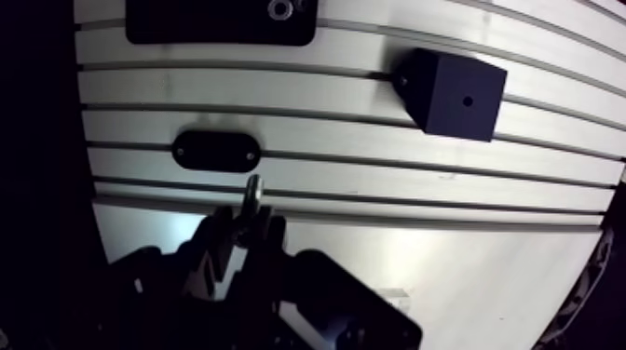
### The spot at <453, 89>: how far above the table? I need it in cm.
around 7.2 centimeters

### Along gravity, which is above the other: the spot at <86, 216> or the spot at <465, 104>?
the spot at <465, 104>

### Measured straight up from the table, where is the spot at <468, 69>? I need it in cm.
around 7.3 centimeters

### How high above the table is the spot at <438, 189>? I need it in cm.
around 0.0 centimeters

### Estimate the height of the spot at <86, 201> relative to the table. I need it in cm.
around 1.6 centimeters

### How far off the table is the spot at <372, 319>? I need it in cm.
around 30.7 centimeters

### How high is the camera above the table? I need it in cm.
around 37.7 centimeters

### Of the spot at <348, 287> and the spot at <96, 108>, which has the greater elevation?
the spot at <348, 287>

